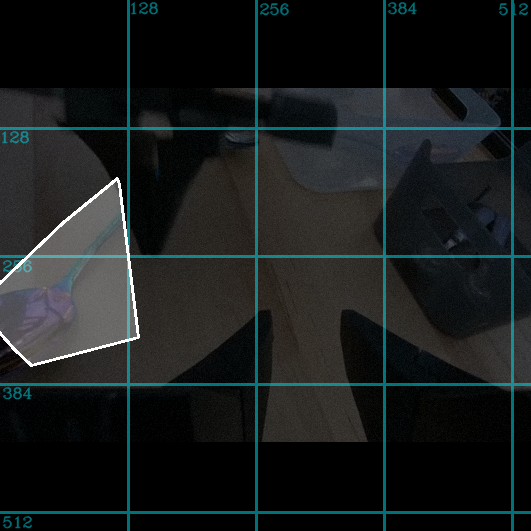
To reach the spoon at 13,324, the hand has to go left.
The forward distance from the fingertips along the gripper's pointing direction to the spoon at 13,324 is three centimetres.
